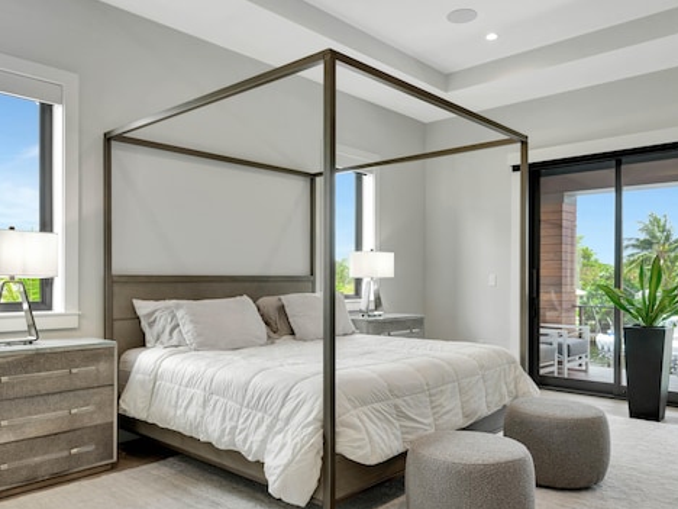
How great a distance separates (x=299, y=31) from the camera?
13.3 ft

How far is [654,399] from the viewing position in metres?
4.16

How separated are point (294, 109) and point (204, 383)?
9.27ft

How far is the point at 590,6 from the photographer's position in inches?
159

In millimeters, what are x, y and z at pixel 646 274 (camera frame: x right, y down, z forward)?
(2632, 176, 4796)

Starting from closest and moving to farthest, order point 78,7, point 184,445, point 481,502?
point 481,502, point 184,445, point 78,7

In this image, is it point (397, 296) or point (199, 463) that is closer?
point (199, 463)

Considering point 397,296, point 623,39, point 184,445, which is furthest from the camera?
point 397,296

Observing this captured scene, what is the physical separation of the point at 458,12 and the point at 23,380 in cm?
362

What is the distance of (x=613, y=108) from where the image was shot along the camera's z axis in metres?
4.96

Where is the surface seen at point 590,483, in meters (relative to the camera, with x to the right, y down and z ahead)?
(1.24, 1.13, 2.74)

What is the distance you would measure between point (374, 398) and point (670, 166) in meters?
3.72

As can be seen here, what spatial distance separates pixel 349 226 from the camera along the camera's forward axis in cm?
559

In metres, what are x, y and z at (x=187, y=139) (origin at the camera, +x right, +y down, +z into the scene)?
(-1.08, -0.81, 4.10)

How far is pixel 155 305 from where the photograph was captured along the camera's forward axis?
366 centimetres

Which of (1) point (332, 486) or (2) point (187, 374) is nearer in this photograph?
(1) point (332, 486)

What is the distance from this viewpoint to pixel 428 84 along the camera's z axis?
5.08 m

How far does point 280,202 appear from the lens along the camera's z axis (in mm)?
4758

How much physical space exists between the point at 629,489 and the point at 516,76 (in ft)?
11.2

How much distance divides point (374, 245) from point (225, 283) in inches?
74.9

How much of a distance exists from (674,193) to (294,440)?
13.3 ft

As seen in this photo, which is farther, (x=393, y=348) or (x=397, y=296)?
(x=397, y=296)

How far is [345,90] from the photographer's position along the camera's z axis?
5.34 metres
